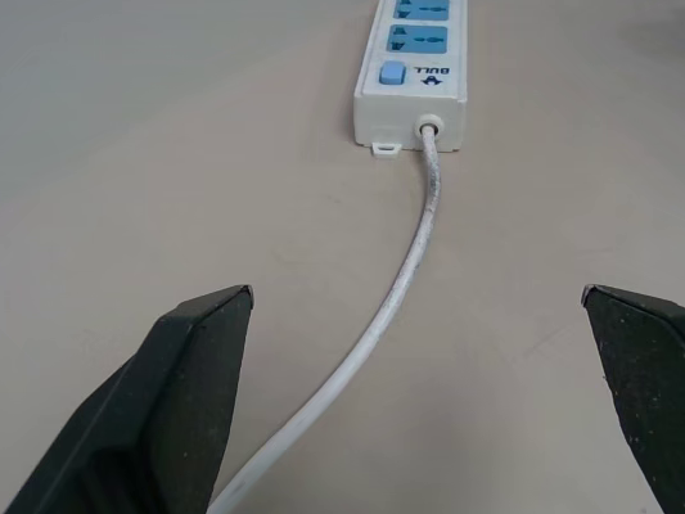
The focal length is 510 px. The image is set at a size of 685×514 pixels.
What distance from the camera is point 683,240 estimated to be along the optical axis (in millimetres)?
216

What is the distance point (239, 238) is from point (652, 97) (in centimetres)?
25.1

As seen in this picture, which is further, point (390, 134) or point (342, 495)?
point (390, 134)

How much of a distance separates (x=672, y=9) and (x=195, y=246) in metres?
0.377

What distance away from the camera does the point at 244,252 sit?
0.228m

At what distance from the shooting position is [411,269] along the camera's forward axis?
0.210 metres

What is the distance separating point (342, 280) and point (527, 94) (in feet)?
0.576

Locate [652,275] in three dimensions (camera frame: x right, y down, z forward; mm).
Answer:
(130, 8, 204)

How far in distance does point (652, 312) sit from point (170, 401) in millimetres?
74

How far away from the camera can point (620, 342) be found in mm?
88

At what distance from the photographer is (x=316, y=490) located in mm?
154

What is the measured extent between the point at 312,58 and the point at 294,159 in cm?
10.8

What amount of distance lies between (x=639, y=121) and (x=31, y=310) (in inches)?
12.50

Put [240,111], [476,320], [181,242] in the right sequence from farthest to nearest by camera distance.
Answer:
[240,111]
[181,242]
[476,320]

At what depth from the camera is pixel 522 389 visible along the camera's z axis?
0.568 ft

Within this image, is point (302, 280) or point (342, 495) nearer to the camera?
point (342, 495)

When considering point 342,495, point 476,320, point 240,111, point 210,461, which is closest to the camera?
point 210,461

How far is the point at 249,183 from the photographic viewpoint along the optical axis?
0.260 metres

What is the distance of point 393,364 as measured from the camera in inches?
7.23

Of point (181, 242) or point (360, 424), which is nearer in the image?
point (360, 424)

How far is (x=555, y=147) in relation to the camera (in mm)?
263

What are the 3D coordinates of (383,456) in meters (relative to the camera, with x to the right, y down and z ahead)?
(0.013, 0.064, 0.159)

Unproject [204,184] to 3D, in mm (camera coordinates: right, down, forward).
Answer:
(-70, -37, 263)
